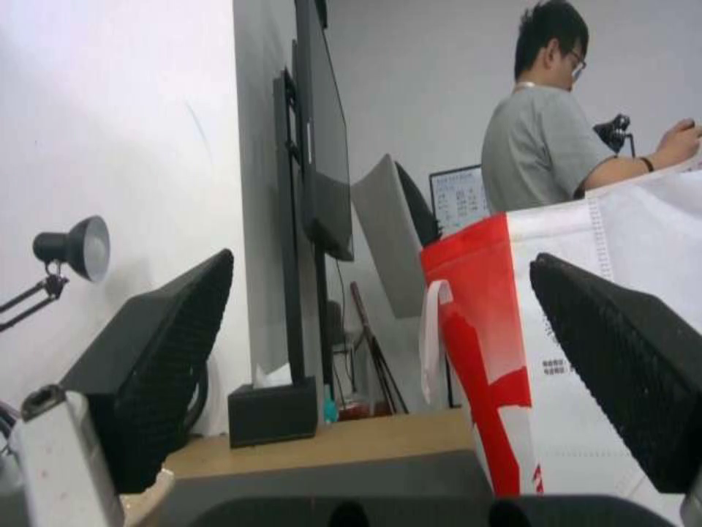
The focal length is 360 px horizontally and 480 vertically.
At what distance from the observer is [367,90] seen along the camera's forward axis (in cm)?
326.4

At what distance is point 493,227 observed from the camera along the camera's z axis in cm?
40.3

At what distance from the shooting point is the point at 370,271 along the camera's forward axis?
3.14 metres

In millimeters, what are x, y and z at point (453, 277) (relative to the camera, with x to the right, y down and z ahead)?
(121, 13, 438)

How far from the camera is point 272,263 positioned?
47.59 inches

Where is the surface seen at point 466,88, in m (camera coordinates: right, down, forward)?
(0.994, -1.180, 3.169)

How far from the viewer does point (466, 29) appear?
3.21 meters

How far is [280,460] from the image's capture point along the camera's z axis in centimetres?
73.2

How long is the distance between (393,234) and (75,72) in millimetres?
1425

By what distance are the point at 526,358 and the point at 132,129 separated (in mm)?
1122

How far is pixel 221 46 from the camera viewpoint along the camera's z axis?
40.15 inches

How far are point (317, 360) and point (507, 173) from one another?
90.8 centimetres

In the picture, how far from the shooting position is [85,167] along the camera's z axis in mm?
1029

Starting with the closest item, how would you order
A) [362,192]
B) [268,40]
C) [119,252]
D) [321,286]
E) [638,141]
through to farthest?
[119,252] → [268,40] → [321,286] → [362,192] → [638,141]

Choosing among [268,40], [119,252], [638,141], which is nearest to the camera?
[119,252]

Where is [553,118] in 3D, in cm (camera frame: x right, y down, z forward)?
(63.3, -35.1, 112.8)

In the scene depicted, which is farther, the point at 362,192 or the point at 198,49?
the point at 362,192

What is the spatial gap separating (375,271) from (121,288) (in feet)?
7.57

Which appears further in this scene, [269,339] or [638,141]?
[638,141]

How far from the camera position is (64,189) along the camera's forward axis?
1.03 metres

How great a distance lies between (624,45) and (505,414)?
3.69m

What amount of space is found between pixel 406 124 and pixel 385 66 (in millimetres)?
463

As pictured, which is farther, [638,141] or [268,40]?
[638,141]
